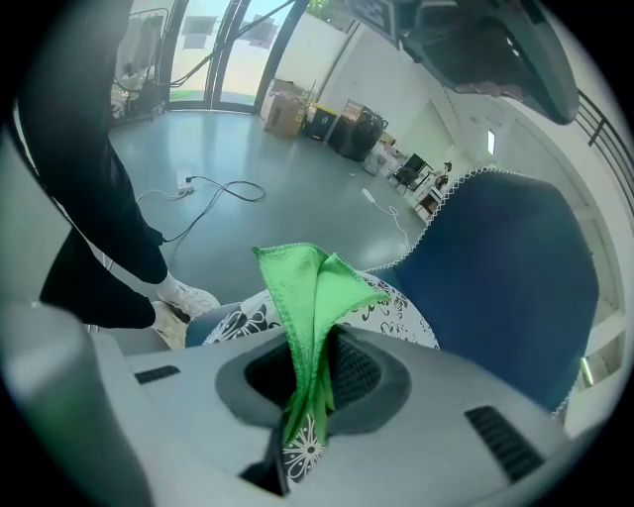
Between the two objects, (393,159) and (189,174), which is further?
(393,159)

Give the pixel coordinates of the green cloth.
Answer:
(309, 288)

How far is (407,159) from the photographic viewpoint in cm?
370.4

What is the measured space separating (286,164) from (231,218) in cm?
84.3

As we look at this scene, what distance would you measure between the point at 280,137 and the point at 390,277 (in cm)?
215.2

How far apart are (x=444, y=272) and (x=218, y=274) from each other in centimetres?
70.8

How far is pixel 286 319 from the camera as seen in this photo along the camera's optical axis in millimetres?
92

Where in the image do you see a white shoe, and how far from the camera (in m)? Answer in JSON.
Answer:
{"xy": [182, 296], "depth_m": 0.359}

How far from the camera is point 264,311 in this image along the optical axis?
0.147 meters

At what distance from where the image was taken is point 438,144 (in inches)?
137.49

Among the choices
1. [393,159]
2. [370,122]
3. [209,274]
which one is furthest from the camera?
[393,159]

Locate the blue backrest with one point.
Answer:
(505, 277)

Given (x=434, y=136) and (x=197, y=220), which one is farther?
(x=434, y=136)

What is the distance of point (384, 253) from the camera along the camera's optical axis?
1.080 metres

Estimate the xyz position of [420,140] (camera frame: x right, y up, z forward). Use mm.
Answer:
(2977, 3238, 3180)

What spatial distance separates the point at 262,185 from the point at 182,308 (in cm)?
87.1

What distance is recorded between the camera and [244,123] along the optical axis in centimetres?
153.7

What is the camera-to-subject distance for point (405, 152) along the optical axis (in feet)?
11.408

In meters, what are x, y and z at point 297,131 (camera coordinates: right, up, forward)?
(-0.284, 1.729, 1.776)

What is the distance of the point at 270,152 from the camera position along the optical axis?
4.230 ft
